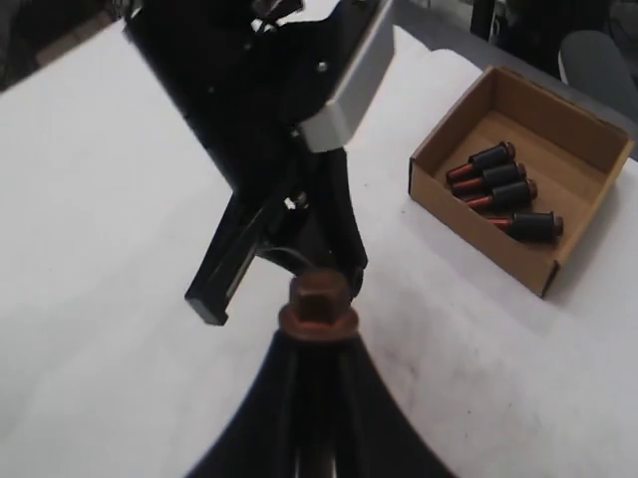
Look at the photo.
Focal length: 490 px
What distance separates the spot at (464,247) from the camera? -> 439mm.
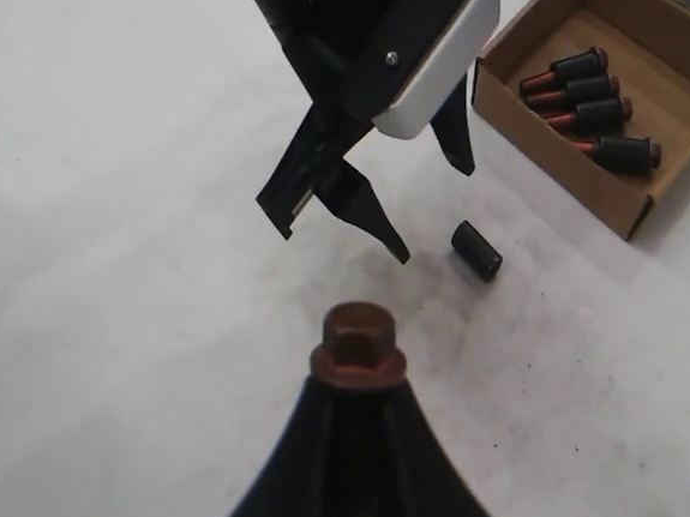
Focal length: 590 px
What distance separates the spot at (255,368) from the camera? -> 363mm.
